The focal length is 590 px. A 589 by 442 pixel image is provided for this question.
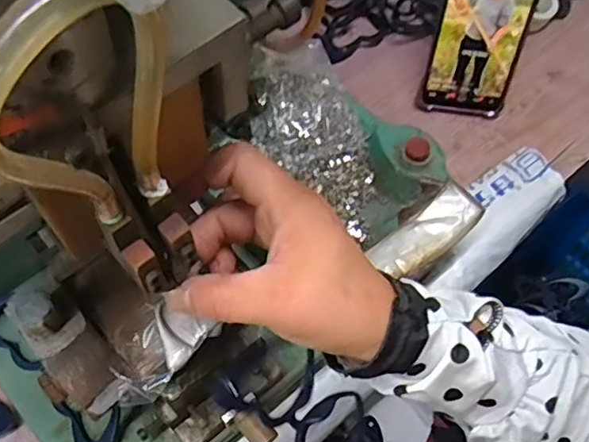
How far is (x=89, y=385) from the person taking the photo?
27.6 cm

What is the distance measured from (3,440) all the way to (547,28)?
0.645 m

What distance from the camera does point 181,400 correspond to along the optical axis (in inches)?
13.95

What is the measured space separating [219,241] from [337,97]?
25.4 centimetres

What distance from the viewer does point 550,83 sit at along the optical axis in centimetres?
62.4

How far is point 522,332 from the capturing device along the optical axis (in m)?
0.303

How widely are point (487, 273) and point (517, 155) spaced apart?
123 millimetres

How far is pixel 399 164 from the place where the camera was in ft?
1.580

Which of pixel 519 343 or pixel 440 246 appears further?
pixel 440 246

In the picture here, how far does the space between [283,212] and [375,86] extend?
40.1cm

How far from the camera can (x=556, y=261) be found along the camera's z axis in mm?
1194

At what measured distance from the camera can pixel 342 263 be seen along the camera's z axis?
0.255 meters

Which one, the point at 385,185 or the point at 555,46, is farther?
the point at 555,46

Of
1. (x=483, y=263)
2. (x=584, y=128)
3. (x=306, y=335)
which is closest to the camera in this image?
(x=306, y=335)

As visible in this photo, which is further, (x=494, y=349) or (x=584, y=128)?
(x=584, y=128)

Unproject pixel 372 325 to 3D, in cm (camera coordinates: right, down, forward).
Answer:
(3.3, 4.6, 25.5)

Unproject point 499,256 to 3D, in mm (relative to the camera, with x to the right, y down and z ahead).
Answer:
(179, 34, 534)

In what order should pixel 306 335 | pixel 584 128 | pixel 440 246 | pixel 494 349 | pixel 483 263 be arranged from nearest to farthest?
pixel 306 335 → pixel 494 349 → pixel 440 246 → pixel 483 263 → pixel 584 128

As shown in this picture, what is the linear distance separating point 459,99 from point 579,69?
0.144 metres

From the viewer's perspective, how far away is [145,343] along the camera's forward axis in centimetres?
28.5

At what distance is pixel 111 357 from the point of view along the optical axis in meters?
0.282

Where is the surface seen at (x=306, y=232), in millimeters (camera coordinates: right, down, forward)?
(4, 6, 253)

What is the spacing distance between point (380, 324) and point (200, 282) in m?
0.082
